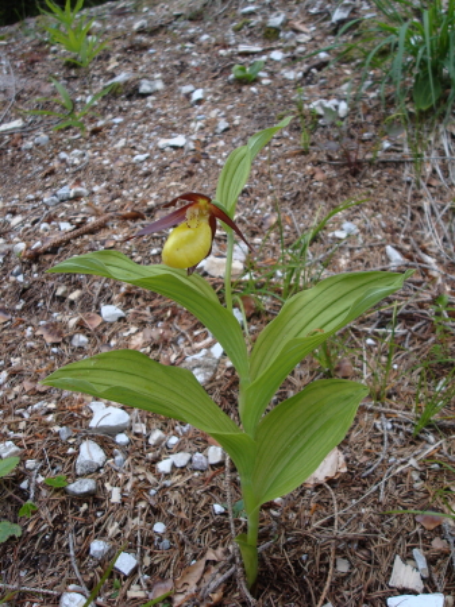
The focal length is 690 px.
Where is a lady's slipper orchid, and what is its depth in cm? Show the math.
Position in the image: (191, 231)
Edge pixels: (162, 256), (218, 207)
Span in pixels = sqrt((218 - 162)**2 + (256 - 207)**2) = 74 px
Real span ~ 4.5 cm
Depth = focal length * real span / span in pixels = 690 * 4.5 / 74 = 42.0 cm
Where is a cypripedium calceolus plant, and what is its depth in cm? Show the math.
Position in the image: (258, 364)
Edge pixels: (173, 203), (299, 482)
Span in pixels = sqrt((299 - 173)**2 + (482 - 203)**2) = 306 px
Real span ~ 19.3 cm
Depth = focal length * real span / span in pixels = 690 * 19.3 / 306 = 43.5 cm
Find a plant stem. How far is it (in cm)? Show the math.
Position in the image: (228, 271)
Edge pixels: (228, 309), (230, 229)
Span in pixels = sqrt((230 - 228)**2 + (309 - 229)**2) = 80 px
Real span ~ 5.0 cm
Depth = focal length * real span / span in pixels = 690 * 5.0 / 80 = 43.1 cm
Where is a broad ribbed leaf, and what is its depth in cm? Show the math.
Position in the image: (155, 395)
Edge pixels: (72, 363), (253, 441)
Span in pixels = sqrt((253 - 72)**2 + (441 - 363)**2) = 197 px
Real span ~ 12.3 cm
Depth = focal length * real span / span in pixels = 690 * 12.3 / 197 = 43.1 cm
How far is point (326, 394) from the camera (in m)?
0.44
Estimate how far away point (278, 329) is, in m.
0.46
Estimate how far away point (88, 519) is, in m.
0.50
